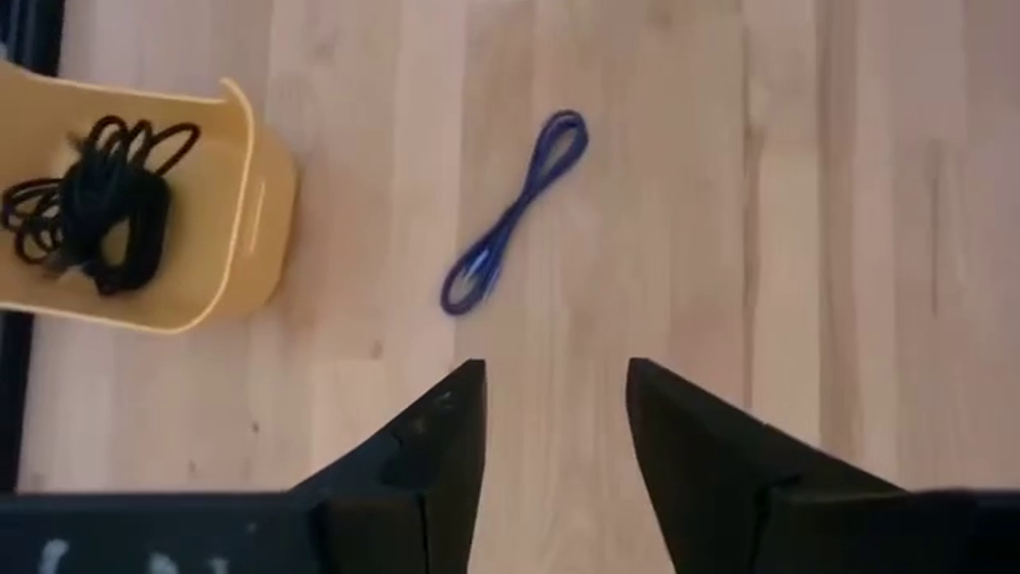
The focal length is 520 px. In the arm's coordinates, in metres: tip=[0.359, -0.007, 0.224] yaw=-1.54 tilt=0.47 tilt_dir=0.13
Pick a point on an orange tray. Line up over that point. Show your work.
Orange tray: at (239, 239)
Where the gripper would land: (549, 364)
Error right in the image ≈ -0.172 m
Error up in the image ≈ 0.069 m
Image right, in the arm's axes = (cos(yaw), sin(yaw)) = (cos(-1.54), sin(-1.54)) = (0.031, -1.000)
Image up, in the arm's axes = (-sin(yaw), cos(yaw)) = (1.000, 0.031)
Move = error right × image right + error up × image up = -0.172 × (0.031, -1.000) + 0.069 × (1.000, 0.031) = (0.064, 0.174) m
New position = tip + move = (0.359, -0.007) + (0.064, 0.174) = (0.423, 0.167) m
Distance to move = √(0.064² + 0.174²) = 0.185 m
Lined up before the move (within 0.02 m)? 0.185 ≥ 0.02, so no
